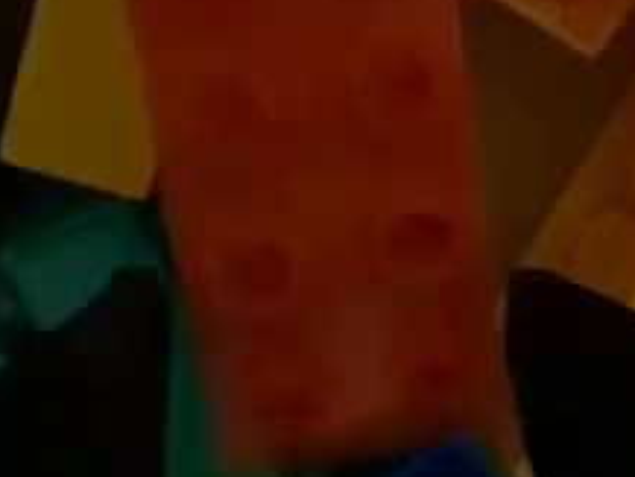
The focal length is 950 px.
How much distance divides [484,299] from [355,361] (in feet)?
0.05

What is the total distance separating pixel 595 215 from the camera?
13.9 centimetres

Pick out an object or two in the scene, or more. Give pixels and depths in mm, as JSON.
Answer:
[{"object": "orange brick", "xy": [305, 162], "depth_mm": 94}]

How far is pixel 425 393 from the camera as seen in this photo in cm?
10.6

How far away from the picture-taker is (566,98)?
0.477ft

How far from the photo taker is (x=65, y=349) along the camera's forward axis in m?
0.08

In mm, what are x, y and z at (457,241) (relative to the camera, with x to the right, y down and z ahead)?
(14, 0, 99)

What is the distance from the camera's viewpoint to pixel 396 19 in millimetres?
90

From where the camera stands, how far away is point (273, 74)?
0.09m

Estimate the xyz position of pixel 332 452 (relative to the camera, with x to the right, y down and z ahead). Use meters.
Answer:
(0.001, 0.023, 0.106)

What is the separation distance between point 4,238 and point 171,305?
0.089 ft

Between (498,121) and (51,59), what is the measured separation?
0.07 metres

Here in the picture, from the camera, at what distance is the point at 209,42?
89mm

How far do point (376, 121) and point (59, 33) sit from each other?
0.120ft

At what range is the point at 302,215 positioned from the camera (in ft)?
0.32
